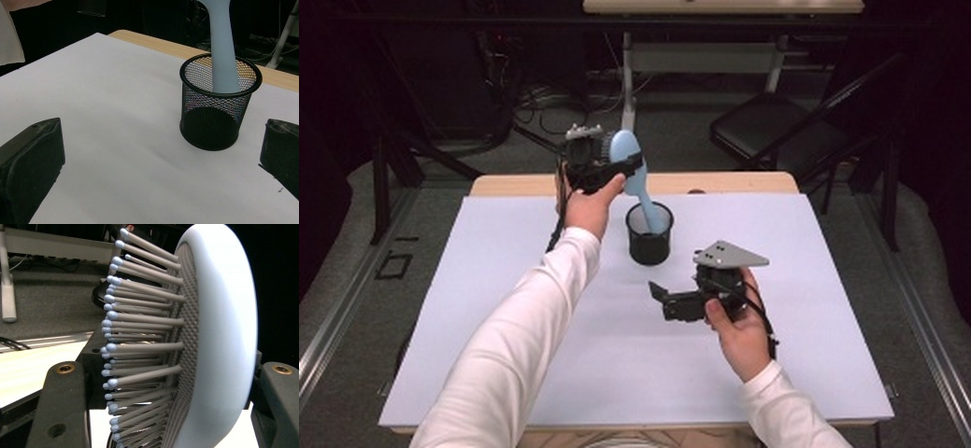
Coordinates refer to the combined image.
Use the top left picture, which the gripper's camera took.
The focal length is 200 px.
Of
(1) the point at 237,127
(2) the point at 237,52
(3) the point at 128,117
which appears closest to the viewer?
(1) the point at 237,127

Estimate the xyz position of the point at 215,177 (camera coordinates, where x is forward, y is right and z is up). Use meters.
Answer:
(0.245, 0.079, -0.079)

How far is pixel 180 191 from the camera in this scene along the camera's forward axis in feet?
0.767

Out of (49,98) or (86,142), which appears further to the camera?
(49,98)

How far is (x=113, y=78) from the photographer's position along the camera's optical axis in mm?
411

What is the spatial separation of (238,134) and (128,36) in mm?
446

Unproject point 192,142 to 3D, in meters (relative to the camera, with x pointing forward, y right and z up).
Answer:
(0.279, 0.058, -0.041)

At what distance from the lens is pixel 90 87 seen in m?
0.391

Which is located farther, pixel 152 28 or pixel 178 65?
pixel 152 28

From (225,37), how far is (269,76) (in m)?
0.268

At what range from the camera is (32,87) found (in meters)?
0.399

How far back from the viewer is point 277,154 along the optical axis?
80mm

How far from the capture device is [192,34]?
6.186 feet

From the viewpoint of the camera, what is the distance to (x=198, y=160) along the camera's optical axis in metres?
0.263

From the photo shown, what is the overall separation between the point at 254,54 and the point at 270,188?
170.0 centimetres

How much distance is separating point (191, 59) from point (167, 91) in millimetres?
117

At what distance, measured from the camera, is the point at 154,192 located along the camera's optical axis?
9.22 inches
